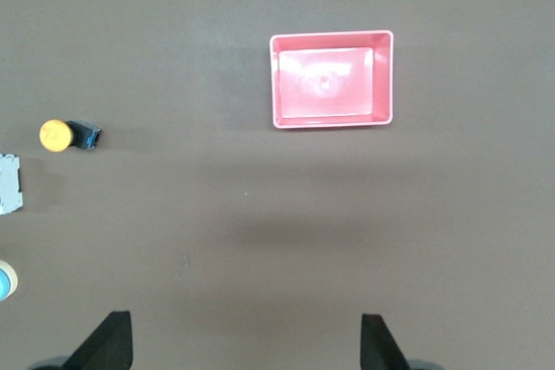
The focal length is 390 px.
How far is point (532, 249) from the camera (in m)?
0.574
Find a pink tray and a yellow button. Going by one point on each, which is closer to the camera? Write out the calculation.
Pink tray: at (330, 77), depth ≈ 52.8 cm
Yellow button: at (57, 135), depth ≈ 47.5 cm
Depths: 47.5 < 52.8
Answer: yellow button
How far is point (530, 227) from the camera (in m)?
0.567
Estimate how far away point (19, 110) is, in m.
0.546
